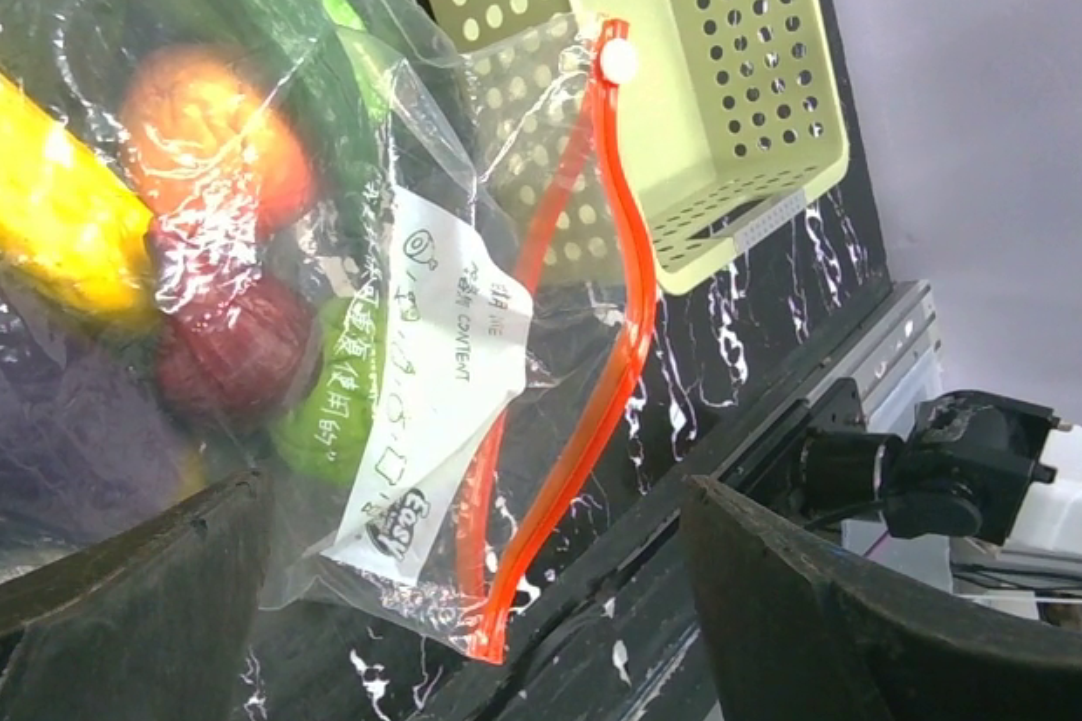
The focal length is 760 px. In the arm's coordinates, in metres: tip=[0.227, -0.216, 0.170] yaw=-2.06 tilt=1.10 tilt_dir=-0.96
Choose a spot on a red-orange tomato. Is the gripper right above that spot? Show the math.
Red-orange tomato: pixel (213, 159)
Spot straight below the gripper: (182, 462)
Offset right in the image ~ -0.016 m (as if seen from straight overhead; perspective puts the point's pixel right of the landing spot)
Offset up in the image ~ 0.089 m
Image right, in the arm's axes = (cos(yaw), sin(yaw)) = (cos(-2.06), sin(-2.06)) = (-0.470, -0.883)
Image up, in the arm's axes = (-sin(yaw), cos(yaw)) = (0.883, -0.470)
Move = offset right * image right + offset up * image up = -0.016 * (-0.470, -0.883) + 0.089 * (0.883, -0.470) = (0.086, -0.028) m
Goal = tip + move = (0.227, -0.216) + (0.086, -0.028) = (0.313, -0.244) m
Distance to move = sqrt(0.086**2 + (-0.028)**2) = 0.090 m
Lined up (within 0.02 m)? 0.090 >= 0.02, so no
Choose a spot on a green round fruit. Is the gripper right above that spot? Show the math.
Green round fruit: pixel (321, 433)
Spot straight below the gripper: (182, 462)
Offset right in the image ~ 0.012 m
Offset up in the image ~ 0.011 m
Image right, in the arm's axes = (cos(yaw), sin(yaw)) = (cos(-2.06), sin(-2.06)) = (-0.470, -0.883)
Image up, in the arm's axes = (-sin(yaw), cos(yaw)) = (0.883, -0.470)
Move = offset right * image right + offset up * image up = 0.012 * (-0.470, -0.883) + 0.011 * (0.883, -0.470) = (0.004, -0.016) m
Goal = tip + move = (0.227, -0.216) + (0.004, -0.016) = (0.231, -0.232) m
Distance to move = sqrt(0.004**2 + (-0.016)**2) = 0.016 m
Lined up (within 0.02 m)? 0.016 < 0.02, so yes
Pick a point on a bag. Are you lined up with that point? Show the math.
Bag: pixel (198, 234)
Spot straight below the gripper: (182, 462)
Offset right in the image ~ -0.020 m (as if seen from straight overhead; perspective puts the point's pixel right of the landing spot)
Offset up in the image ~ 0.066 m
Image right, in the arm's axes = (cos(yaw), sin(yaw)) = (cos(-2.06), sin(-2.06)) = (-0.470, -0.883)
Image up, in the arm's axes = (-sin(yaw), cos(yaw)) = (0.883, -0.470)
Move = offset right * image right + offset up * image up = -0.020 * (-0.470, -0.883) + 0.066 * (0.883, -0.470) = (0.068, -0.013) m
Goal = tip + move = (0.227, -0.216) + (0.068, -0.013) = (0.295, -0.229) m
Distance to move = sqrt(0.068**2 + (-0.013)**2) = 0.069 m
Lined up (within 0.02 m)? 0.069 >= 0.02, so no
